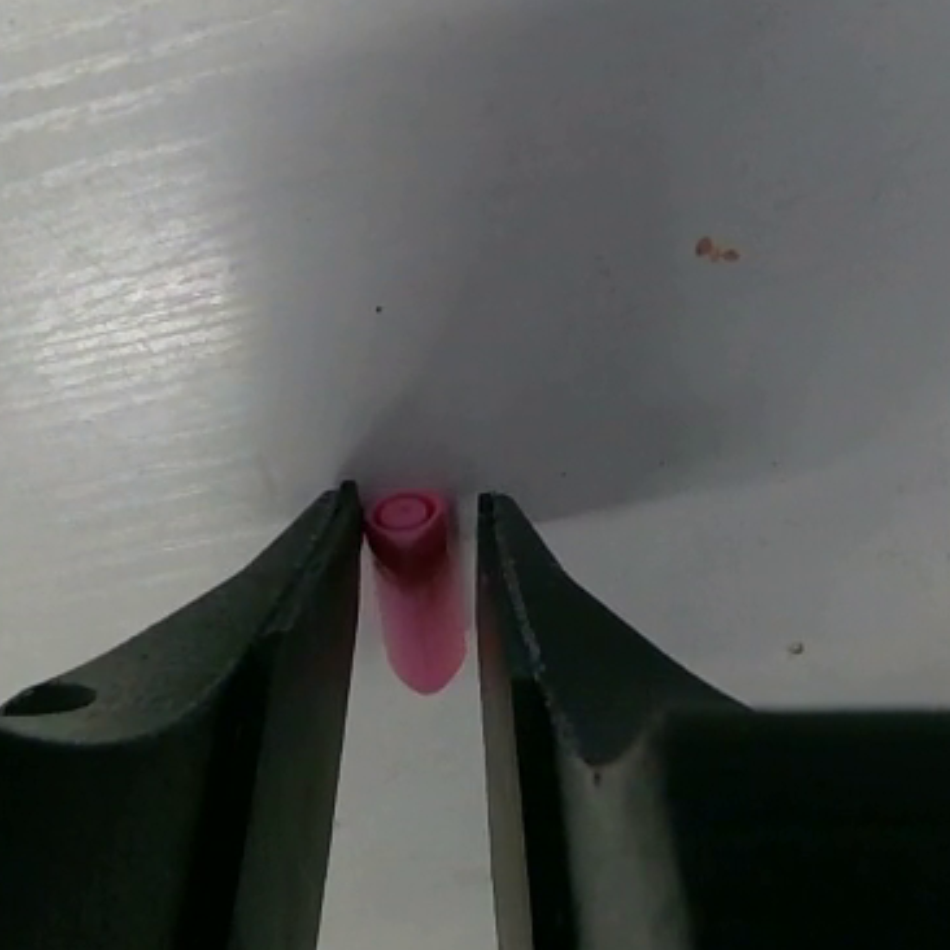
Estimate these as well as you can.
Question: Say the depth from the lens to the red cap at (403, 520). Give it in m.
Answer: 0.147 m

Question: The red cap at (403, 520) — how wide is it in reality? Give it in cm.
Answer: 1.2 cm

